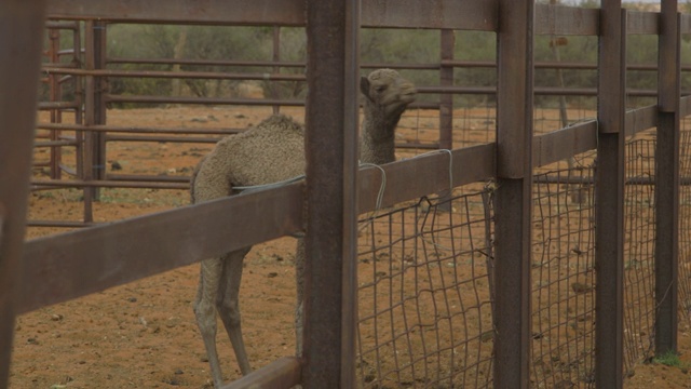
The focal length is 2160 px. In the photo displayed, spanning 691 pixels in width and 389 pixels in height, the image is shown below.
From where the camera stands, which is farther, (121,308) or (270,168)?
(121,308)

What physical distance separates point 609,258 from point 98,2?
5873mm

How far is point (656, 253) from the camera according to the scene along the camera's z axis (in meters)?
12.8

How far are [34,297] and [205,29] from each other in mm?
54154

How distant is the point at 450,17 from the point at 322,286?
6.58ft

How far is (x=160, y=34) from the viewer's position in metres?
56.0

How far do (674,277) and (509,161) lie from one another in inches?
210

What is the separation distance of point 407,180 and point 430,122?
38810 millimetres

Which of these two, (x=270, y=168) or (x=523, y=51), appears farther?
(x=270, y=168)

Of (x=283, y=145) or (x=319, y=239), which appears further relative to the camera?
(x=283, y=145)

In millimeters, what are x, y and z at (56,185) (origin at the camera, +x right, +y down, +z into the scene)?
(-2656, -84, 19891)

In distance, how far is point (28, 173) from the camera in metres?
1.55

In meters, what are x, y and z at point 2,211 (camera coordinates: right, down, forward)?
(-0.24, 0.01, 1.50)

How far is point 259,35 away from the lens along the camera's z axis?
203ft

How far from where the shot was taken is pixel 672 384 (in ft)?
38.3

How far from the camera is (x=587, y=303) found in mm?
15531

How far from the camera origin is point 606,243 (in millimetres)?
9891

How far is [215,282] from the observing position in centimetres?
1145

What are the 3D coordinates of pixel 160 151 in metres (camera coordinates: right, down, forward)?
(-3.14, -0.72, 36.72)

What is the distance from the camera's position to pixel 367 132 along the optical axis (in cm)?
1195

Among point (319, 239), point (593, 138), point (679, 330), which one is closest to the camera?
point (319, 239)

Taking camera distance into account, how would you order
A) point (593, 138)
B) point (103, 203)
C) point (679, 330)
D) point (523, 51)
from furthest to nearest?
point (103, 203) → point (679, 330) → point (593, 138) → point (523, 51)

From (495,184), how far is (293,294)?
853 centimetres
